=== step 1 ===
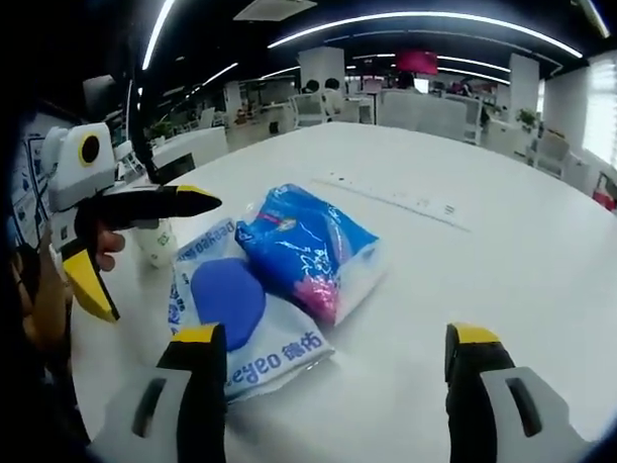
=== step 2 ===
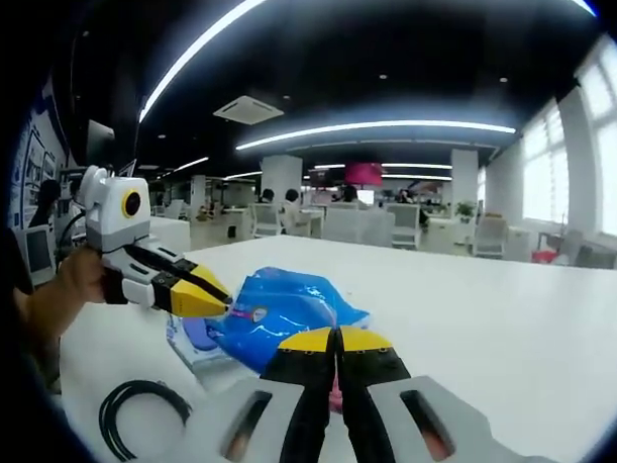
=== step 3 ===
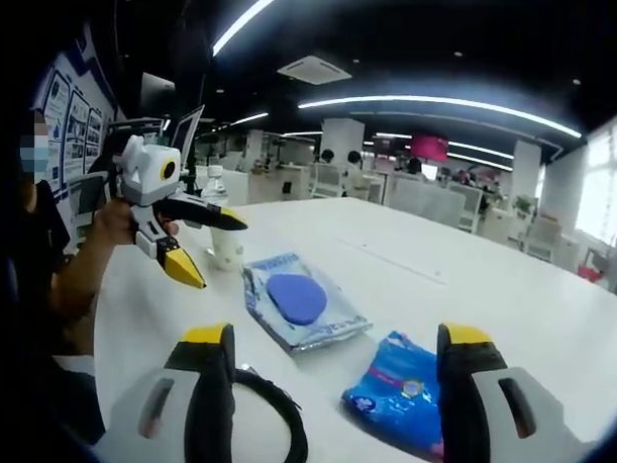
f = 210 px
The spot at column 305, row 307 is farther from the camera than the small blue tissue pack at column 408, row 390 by 141 mm.
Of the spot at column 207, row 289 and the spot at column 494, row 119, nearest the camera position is the spot at column 207, row 289.
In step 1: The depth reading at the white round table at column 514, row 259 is 172 mm.
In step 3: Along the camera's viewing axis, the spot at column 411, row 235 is 644 mm out.
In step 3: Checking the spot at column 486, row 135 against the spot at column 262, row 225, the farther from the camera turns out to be the spot at column 486, row 135.
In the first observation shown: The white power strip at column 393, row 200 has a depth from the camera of 307 mm.
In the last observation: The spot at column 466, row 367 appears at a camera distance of 55 mm.
